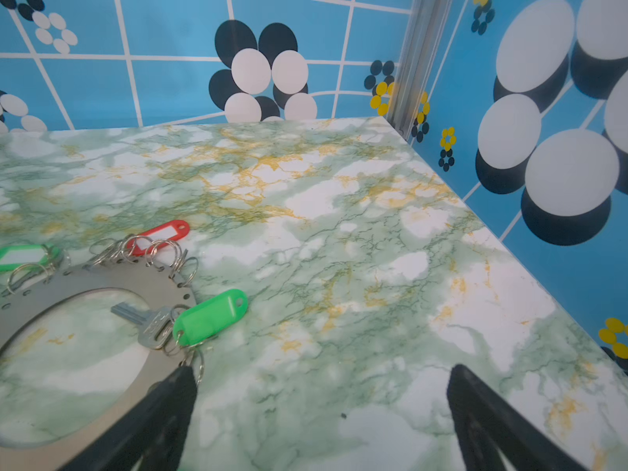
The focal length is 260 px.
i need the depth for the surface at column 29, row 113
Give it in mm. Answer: 348 millimeters
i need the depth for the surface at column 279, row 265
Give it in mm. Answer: 224 millimeters
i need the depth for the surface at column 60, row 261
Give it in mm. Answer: 212 millimeters
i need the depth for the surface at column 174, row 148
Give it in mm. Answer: 327 millimeters
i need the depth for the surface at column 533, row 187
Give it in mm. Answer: 280 millimeters
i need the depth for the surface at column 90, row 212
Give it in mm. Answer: 248 millimeters
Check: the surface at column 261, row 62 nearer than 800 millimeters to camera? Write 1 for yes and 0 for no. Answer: 1
